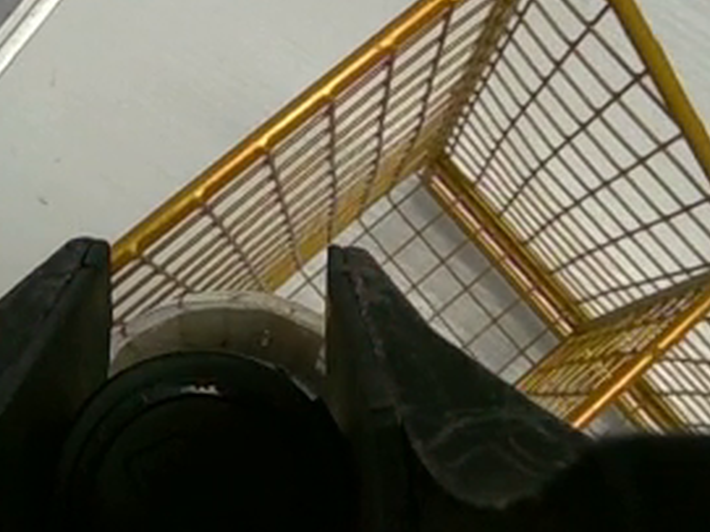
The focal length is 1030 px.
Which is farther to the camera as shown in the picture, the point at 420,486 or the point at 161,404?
the point at 161,404

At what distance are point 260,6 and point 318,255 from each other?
0.339 ft

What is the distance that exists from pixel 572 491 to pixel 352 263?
0.10m

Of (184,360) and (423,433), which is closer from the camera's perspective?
(423,433)

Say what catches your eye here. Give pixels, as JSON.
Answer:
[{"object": "basket", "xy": [564, 166]}]

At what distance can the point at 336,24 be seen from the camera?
40.7 cm

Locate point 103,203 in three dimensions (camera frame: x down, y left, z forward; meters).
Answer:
(-0.025, 0.099, 0.398)

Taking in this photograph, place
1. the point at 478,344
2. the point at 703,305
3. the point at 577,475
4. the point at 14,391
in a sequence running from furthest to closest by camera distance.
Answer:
the point at 478,344 > the point at 703,305 > the point at 14,391 > the point at 577,475

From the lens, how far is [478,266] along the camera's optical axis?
396 millimetres

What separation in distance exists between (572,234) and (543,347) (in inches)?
1.69

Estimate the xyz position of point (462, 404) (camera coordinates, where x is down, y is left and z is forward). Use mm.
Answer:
(12, -9, 90)

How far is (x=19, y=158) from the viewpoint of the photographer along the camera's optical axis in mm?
399

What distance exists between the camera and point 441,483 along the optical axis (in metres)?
0.07

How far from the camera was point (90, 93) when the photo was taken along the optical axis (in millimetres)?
403

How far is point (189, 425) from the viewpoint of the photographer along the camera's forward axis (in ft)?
0.34

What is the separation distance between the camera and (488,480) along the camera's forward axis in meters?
0.07

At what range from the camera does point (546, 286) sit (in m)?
0.39

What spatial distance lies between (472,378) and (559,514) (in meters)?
0.05
